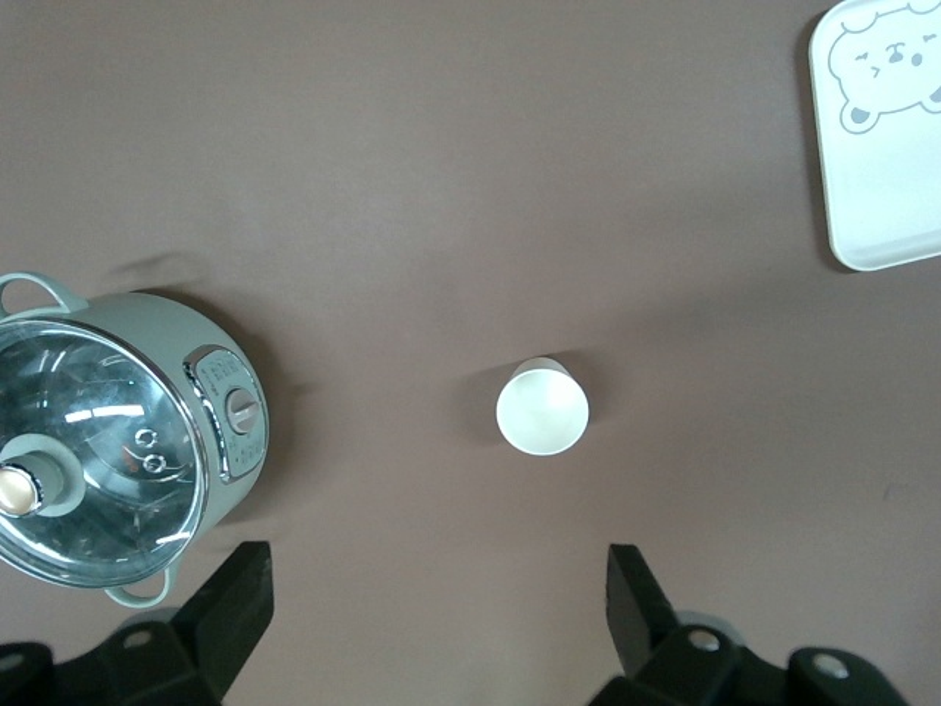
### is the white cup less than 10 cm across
yes

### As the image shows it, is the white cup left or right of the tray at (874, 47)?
left

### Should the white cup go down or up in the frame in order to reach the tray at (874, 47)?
up

